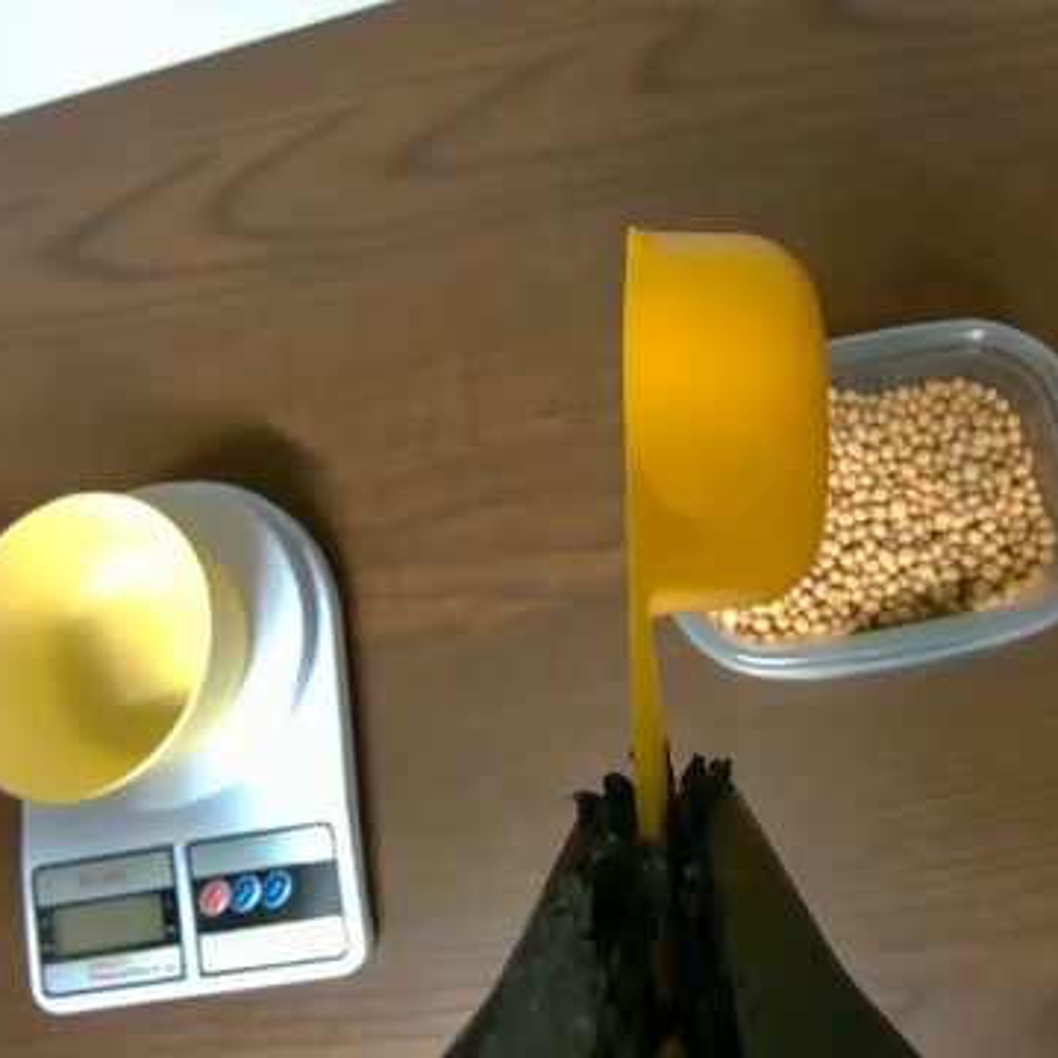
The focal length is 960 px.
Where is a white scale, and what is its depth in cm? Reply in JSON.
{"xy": [186, 853], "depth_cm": 40.4}
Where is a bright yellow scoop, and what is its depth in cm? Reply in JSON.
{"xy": [727, 398], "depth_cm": 10.7}
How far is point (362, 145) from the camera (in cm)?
50.2
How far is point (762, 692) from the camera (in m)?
0.402
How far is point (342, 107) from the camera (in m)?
0.510
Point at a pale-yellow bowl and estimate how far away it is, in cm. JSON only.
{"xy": [77, 639], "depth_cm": 40.7}
